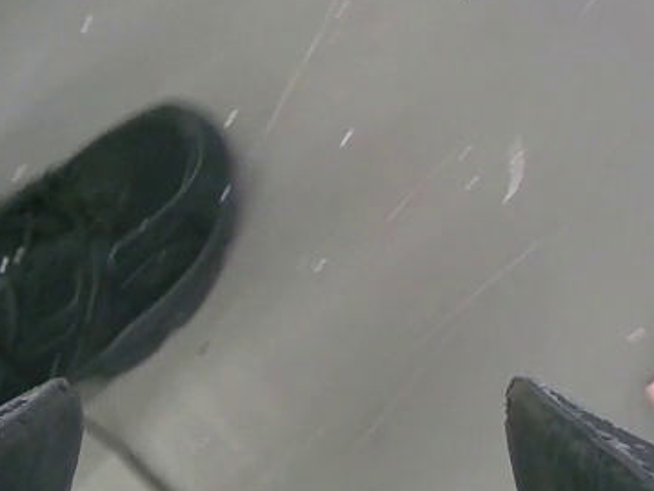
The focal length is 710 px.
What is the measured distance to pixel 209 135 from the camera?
392 mm

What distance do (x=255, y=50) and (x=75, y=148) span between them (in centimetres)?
13.2

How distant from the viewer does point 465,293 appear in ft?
1.37

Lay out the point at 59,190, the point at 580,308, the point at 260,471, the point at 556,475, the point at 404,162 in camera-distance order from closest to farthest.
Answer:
the point at 556,475 < the point at 59,190 < the point at 260,471 < the point at 580,308 < the point at 404,162

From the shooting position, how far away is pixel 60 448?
0.13 meters

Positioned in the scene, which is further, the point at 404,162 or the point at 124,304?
the point at 404,162

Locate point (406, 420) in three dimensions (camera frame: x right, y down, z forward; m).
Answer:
(0.044, 0.098, 0.393)

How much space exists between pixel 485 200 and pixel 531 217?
29 mm

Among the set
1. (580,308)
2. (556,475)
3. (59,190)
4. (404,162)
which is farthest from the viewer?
(404,162)

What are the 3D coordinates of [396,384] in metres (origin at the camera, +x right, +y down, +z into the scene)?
(0.040, 0.079, 0.401)

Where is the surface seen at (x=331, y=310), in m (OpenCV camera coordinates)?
(0.002, 0.038, 0.416)

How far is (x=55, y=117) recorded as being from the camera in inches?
18.15

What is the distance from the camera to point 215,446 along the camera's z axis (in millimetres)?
390

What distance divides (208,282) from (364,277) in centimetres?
9.2

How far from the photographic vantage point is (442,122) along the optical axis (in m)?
0.46

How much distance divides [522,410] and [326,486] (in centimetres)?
26.4

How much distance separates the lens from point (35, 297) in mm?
331

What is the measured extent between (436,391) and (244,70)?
9.38 inches

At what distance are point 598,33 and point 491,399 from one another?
0.820 ft

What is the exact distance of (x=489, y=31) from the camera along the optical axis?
0.48m

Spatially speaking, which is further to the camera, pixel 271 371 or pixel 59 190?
pixel 271 371

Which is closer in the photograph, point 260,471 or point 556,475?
point 556,475

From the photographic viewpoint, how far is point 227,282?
0.42m
